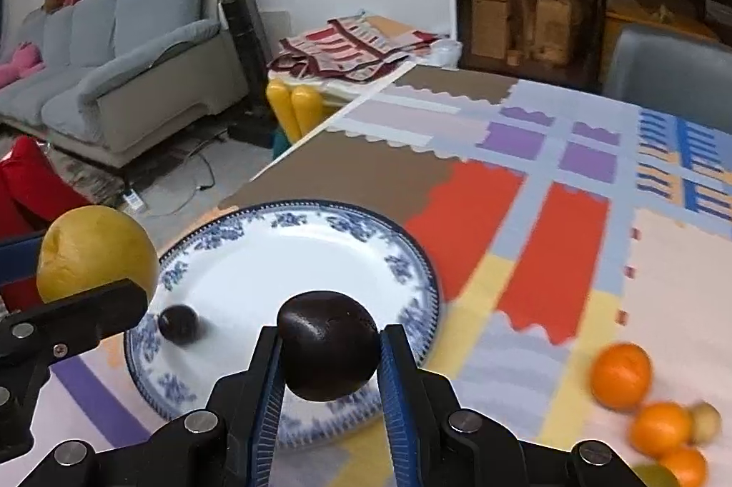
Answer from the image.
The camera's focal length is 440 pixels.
**Question:** How much jaw opening does the dark fruit @ [330, 339] require? I need it in mm. Use a full sentence.
**Answer:** The dark fruit @ [330, 339] is approximately 25 mm in width.

**Question:** Quick check: how far is the blue-rimmed plate @ [235, 271] from the orange @ [620, 371]? I need it in mm. Use a full sentence.
**Answer:** The direct distance between the blue-rimmed plate @ [235, 271] and the orange @ [620, 371] works out to 274 mm.

